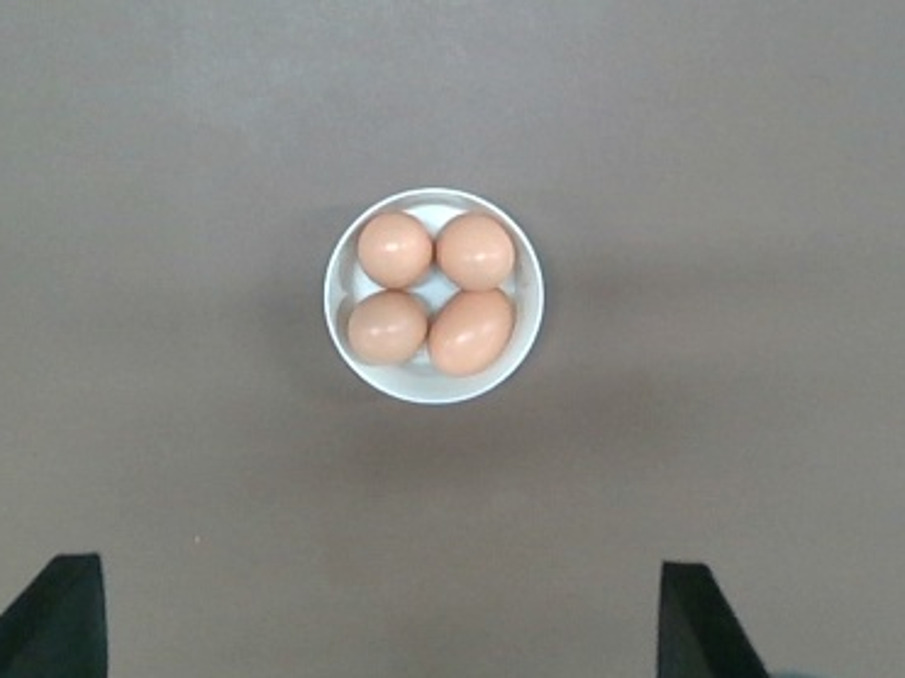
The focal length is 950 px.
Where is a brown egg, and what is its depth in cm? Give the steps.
Pixel: (472, 332)
Edge pixels: (472, 291), (472, 374)
Apparent span = 374 - 291 = 83 px
Physical span ≈ 4.5 cm
Depth = focal length · physical span / apparent span = 950 · 4.5 / 83 = 51.5 cm
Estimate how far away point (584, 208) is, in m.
0.557
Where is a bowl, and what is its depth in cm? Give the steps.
Pixel: (415, 381)
Edge pixels: (325, 296), (542, 296)
Apparent span = 542 - 325 = 217 px
Physical span ≈ 12.1 cm
Depth = focal length · physical span / apparent span = 950 · 12.1 / 217 = 53.0 cm
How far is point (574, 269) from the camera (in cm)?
56.1
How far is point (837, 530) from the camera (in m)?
0.584
